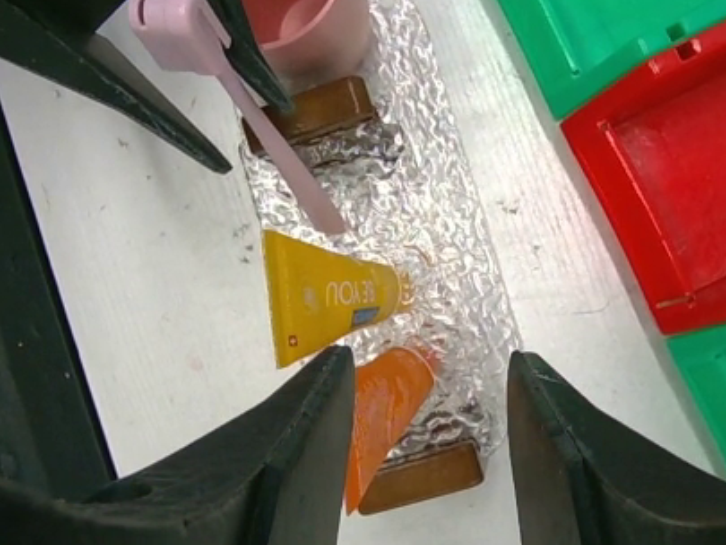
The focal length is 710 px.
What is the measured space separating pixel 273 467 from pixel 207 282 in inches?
13.53

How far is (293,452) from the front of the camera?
91 millimetres

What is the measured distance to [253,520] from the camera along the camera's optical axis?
0.072m

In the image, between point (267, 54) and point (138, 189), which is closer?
point (267, 54)

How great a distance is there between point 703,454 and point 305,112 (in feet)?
0.891

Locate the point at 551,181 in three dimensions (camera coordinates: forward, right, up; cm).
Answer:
(37.8, 10.3, 5.0)

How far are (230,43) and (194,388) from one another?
0.236m

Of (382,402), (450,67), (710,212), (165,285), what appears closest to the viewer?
(382,402)

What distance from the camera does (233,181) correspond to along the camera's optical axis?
416mm

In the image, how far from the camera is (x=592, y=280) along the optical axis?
37.4 centimetres

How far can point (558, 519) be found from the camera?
0.085m

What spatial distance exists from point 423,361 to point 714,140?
0.194m

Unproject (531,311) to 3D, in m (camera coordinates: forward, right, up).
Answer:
(0.380, 0.093, -0.021)

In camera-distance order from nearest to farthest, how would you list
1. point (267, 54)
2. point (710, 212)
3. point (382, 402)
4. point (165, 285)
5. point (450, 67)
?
point (382, 402) → point (267, 54) → point (710, 212) → point (450, 67) → point (165, 285)

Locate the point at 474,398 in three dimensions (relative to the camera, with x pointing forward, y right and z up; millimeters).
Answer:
(383, 61, -69)

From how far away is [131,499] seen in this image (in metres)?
0.073

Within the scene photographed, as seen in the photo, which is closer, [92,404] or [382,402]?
[382,402]

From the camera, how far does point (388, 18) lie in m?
0.396

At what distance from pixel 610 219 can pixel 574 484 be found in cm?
28.8

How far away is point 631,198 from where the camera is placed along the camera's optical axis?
33.1 centimetres

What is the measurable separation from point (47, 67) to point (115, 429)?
0.259 metres

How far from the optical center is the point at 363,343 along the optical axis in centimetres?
36.1

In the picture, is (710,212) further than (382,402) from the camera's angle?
Yes
